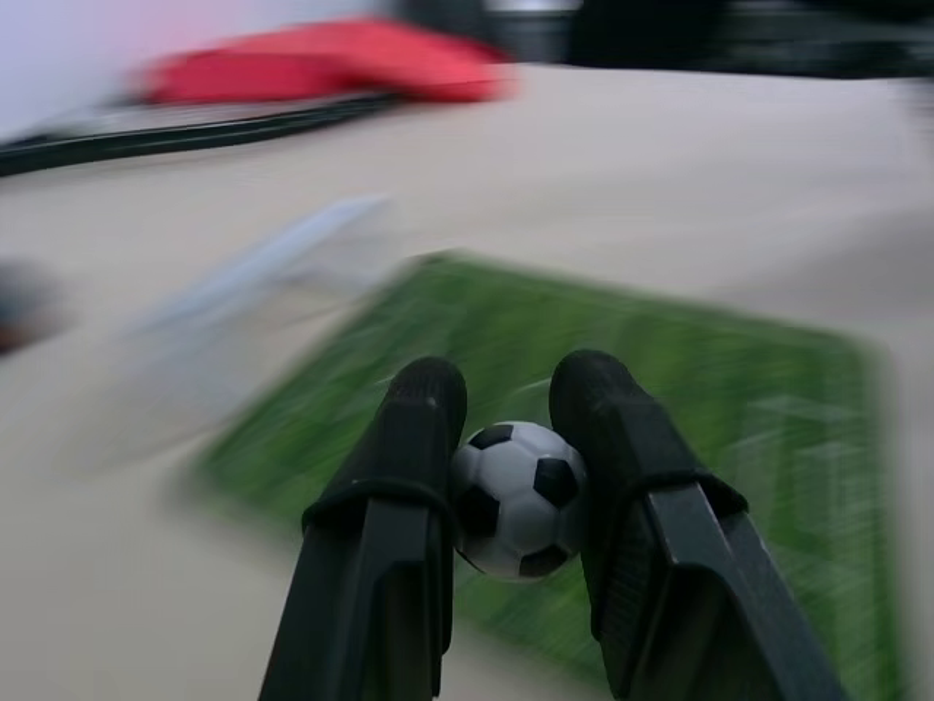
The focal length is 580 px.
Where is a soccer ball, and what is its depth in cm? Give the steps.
Pixel: (518, 497)
Endpoints: (520, 421), (520, 580)
Size in pixels = 580 - 421 = 159 px
Physical size ≈ 2.1 cm
Distance = focal length * physical size / size in pixels = 580 * 2.1 / 159 = 7.7 cm
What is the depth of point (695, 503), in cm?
6.3
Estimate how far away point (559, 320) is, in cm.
29.2
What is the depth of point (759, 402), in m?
0.235
